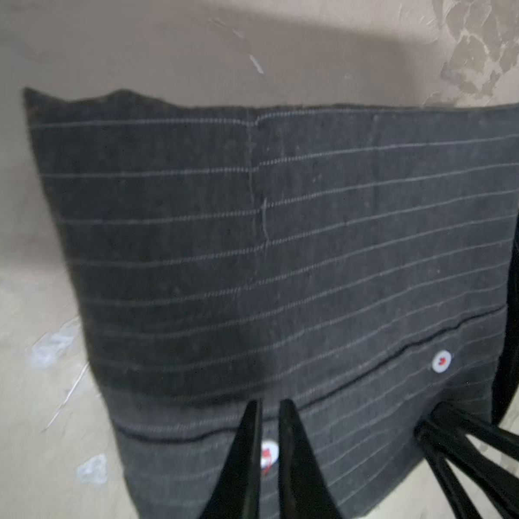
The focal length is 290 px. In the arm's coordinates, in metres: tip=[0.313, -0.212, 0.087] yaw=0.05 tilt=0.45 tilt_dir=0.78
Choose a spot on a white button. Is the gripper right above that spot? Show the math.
White button: at (441, 361)
Going straight down, the gripper lands at: (222, 324)
Error right in the picture ≈ 0.114 m
Error up in the picture ≈ -0.020 m
Picture right, in the arm's axes = (cos(yaw), sin(yaw)) = (cos(0.05), sin(0.05)) = (0.999, 0.050)
Picture up, in the arm's axes = (-sin(yaw), cos(yaw)) = (-0.050, 0.999)
Move = error right × picture right + error up × picture up = 0.114 × (0.999, 0.050) + (-0.020) × (-0.050, 0.999) = (0.115, -0.014) m
New position = tip + move = (0.313, -0.212) + (0.115, -0.014) = (0.428, -0.226) m
Distance to move = √(0.115² + (-0.014)²) = 0.116 m
Lined up (within 0.02 m)? 0.116 ≥ 0.02, so no
